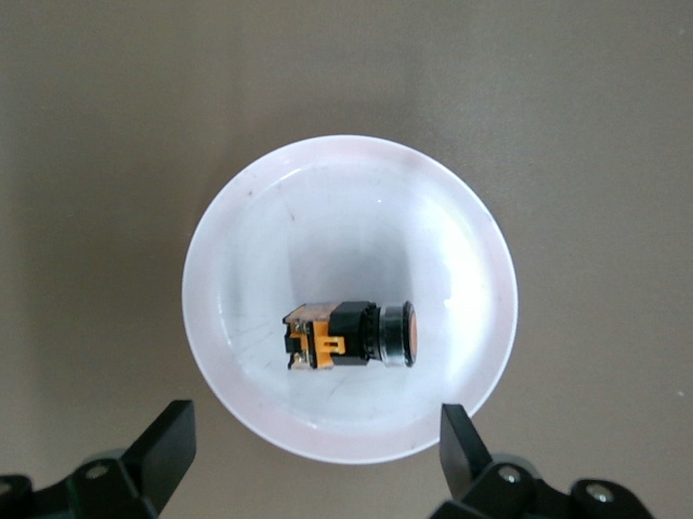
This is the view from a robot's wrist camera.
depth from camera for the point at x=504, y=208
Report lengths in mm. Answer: Roughly 231 mm.
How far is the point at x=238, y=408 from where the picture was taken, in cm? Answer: Roughly 25.0 cm.
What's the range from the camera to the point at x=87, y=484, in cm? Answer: Roughly 10.1 cm.
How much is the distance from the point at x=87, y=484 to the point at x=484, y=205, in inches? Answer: Roughly 7.7 in.
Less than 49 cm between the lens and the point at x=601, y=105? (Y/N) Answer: Y.
